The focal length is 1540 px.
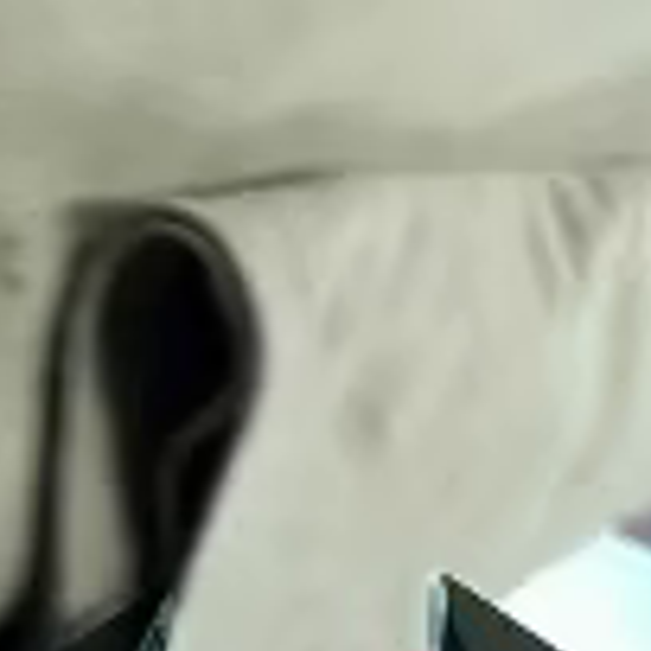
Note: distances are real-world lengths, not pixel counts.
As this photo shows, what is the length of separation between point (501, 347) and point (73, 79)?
10.3 cm

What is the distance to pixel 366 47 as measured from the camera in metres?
0.216

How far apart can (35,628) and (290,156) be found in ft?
0.233

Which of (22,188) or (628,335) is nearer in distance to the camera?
(22,188)

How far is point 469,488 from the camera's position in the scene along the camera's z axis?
0.254 meters

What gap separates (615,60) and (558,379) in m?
0.067

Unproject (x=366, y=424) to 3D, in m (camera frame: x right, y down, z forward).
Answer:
(0.006, 0.014, 0.215)

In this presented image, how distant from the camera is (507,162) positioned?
0.889ft

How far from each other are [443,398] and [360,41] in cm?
5.6

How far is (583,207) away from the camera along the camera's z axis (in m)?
0.276

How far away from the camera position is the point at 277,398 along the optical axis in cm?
18.5

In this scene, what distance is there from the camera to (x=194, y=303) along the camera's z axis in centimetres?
17.9

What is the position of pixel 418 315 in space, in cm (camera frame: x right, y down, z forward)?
(1.3, -0.1, 22.0)

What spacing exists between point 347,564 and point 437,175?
0.196 feet

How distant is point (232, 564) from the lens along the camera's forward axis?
0.623ft

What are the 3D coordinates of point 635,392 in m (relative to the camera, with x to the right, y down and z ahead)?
(0.061, 0.013, 0.302)

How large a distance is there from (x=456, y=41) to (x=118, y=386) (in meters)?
0.095

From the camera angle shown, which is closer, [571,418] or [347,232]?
[347,232]

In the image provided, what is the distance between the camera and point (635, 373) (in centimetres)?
29.9

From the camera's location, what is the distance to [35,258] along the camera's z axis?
6.49 inches

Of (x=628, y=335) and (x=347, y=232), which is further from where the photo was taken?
(x=628, y=335)
